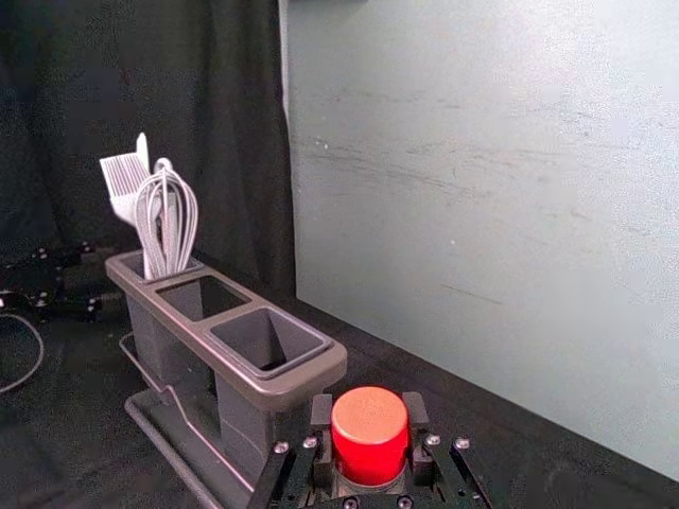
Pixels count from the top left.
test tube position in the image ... Not in view.
